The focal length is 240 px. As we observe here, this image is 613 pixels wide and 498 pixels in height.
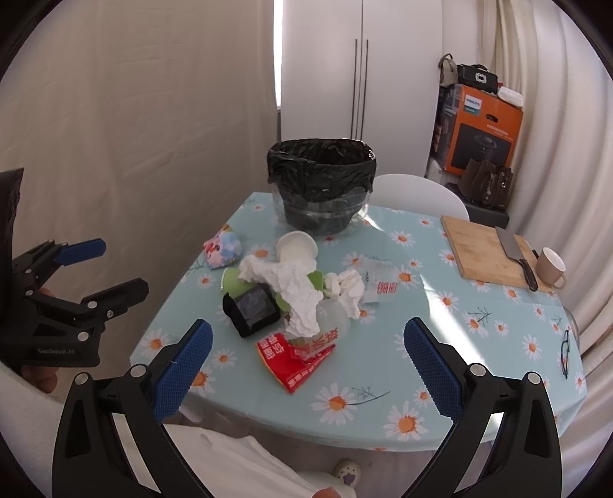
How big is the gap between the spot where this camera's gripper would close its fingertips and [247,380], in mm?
234

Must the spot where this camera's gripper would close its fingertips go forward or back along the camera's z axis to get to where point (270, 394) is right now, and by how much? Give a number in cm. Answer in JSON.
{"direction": "forward", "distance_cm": 15.1}

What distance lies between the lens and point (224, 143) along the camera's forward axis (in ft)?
2.754

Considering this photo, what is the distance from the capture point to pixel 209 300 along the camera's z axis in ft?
1.322

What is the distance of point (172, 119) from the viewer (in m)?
0.530

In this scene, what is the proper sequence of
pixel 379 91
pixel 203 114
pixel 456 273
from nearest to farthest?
1. pixel 456 273
2. pixel 203 114
3. pixel 379 91

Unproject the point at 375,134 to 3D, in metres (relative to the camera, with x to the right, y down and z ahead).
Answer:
(0.442, -0.762, 1.310)

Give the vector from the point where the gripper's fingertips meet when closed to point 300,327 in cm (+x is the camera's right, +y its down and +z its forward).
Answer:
(-0.8, 4.9, 14.0)

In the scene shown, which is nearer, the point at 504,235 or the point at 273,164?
the point at 273,164

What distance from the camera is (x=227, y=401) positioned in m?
0.267

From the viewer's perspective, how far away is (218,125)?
0.764 metres

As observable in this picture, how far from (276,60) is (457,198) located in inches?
51.52

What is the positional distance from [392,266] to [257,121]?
102.4 cm

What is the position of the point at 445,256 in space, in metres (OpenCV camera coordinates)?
(0.341, 0.003, 0.504)

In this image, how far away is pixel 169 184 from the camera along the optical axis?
599mm

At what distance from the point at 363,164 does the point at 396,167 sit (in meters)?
1.179

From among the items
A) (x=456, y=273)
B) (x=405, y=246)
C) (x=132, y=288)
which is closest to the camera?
(x=132, y=288)

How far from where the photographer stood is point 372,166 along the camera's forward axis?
1.458 ft

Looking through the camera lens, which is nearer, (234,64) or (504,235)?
(504,235)

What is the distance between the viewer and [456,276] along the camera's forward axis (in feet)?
1.479

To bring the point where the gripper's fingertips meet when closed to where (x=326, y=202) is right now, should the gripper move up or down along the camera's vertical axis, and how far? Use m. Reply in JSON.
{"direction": "up", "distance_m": 0.140}

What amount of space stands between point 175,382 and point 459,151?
56.20 inches

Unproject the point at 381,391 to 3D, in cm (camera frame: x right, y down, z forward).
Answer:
(10.7, 19.3, 28.1)

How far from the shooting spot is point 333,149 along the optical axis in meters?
0.589

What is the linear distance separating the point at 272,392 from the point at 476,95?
4.701 ft

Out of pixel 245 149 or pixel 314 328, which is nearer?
pixel 314 328

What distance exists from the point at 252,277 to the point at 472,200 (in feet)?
3.877
